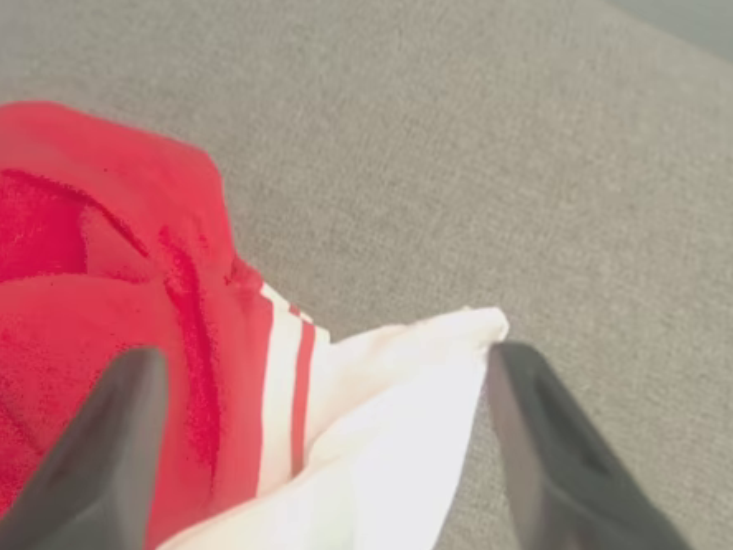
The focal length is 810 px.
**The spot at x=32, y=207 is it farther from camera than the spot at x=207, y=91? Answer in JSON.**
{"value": false}

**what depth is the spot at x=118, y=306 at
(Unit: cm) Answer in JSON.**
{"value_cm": 15.2}

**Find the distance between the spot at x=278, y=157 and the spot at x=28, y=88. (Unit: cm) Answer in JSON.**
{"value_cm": 9.2}

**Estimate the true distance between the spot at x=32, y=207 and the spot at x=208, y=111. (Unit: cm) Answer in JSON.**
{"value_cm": 12.7}

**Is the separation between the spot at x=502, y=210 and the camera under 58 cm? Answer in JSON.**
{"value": true}

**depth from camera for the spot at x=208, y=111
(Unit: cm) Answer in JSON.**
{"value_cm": 28.7}

